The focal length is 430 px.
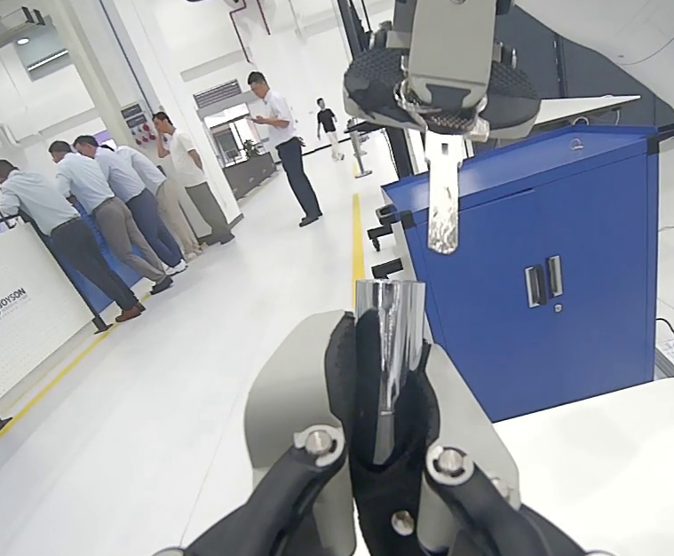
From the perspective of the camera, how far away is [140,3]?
5.60 m

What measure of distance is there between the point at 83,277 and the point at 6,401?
1.34m

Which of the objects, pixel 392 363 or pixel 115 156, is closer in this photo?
pixel 392 363

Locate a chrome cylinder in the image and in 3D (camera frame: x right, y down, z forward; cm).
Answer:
(391, 341), at (1.4, 1.6, 10.6)

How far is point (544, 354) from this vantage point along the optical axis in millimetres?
1130

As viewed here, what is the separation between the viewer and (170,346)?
3120mm

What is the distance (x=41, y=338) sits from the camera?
11.388 ft

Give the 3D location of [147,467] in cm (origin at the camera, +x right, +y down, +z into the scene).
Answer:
(-83.3, 82.0, 182.3)

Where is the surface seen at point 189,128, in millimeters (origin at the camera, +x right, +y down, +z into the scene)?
(-1841, -1857, 5946)

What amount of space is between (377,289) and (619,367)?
1.38m

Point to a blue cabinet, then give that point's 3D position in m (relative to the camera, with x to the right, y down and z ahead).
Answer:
(547, 263), at (0.529, -0.043, 1.038)

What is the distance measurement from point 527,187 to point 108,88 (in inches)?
237.66

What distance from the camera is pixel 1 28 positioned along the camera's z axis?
17.489ft

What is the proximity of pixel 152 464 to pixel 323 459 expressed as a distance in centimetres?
208.6

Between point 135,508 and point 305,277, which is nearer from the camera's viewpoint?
point 135,508

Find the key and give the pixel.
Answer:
[443,204]

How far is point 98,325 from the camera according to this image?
4084mm

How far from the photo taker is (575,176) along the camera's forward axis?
0.97 m

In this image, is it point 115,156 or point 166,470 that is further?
point 115,156

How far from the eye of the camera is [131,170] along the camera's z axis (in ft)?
16.55
